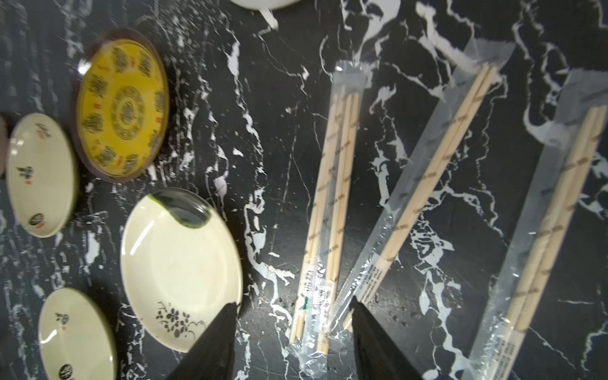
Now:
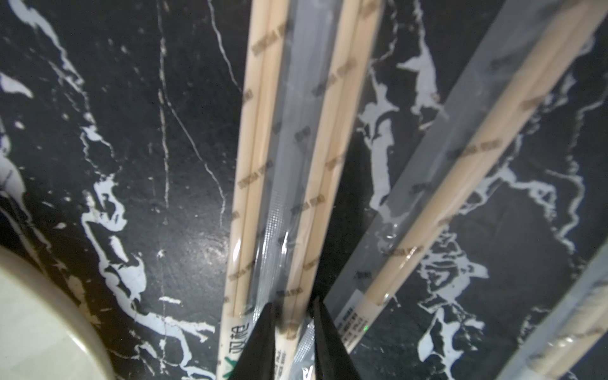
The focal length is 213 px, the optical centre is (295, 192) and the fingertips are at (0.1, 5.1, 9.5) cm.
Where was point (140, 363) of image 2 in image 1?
[248, 298]
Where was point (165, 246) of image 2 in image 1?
[278, 222]
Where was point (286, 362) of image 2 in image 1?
[331, 297]
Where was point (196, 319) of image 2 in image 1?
[285, 268]
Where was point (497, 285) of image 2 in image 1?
[461, 257]
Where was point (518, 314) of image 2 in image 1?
[479, 278]
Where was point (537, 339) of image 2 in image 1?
[499, 298]
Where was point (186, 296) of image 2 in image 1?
[282, 252]
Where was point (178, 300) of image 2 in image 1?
[278, 255]
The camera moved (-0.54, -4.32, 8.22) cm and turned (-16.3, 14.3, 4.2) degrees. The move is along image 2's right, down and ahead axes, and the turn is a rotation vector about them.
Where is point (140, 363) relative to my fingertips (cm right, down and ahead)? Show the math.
In image 1: (248, 298)
Lens distortion: small
Corrected for the turn = (248, 298) rotated by (16.3, -14.3, -4.2) degrees = (201, 240)
Disparity in y = 240 − 363 = -123 px
Pixels from centre = 240 − 192 = 48 px
Depth = (focal length × move down − pixels from centre × move ahead) / disparity = (213 × (-4.32) − 48 × 8.22) / (-123) = (-920.16 − 394.56) / (-123) = -1314.72 / (-123) = 10.7 cm
Right of the camera ≈ -7.8 cm
Down from the camera ≈ 8.0 cm
From the fingertips = (right, down, depth) − fingertips = (-7.8, 8.0, 10.7) − (0.1, 5.1, 9.5) = (-7.9, 2.9, 1.2) cm
Between the fingers? no
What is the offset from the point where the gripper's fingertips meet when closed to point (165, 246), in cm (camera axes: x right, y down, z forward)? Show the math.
In image 1: (278, 222)
Lens distortion: small
Corrected for the turn = (278, 222) rotated by (16.3, -14.3, -4.2) degrees = (222, 164)
Disparity in y = 164 − 246 = -82 px
Pixels from centre = 164 − 192 = -28 px
Depth = (focal length × move down − pixels from centre × move ahead) / disparity = (213 × (-4.32) − (-28) × 8.22) / (-82) = (-920.16 − (-230.16)) / (-82) = -690 / (-82) = 8.4 cm
Right of the camera = (x − centre x) × depth / focal length = (165 − 295) × 8.4 / 213 = -5.1 cm
Down from the camera = (y − centre y) × depth / focal length = (246 − 192) × 8.4 / 213 = 2.1 cm
From the fingertips = (right, down, depth) − fingertips = (-5.1, 2.1, 8.4) − (0.1, 5.1, 9.5) = (-5.2, -3.0, -1.1) cm
Between the fingers? no
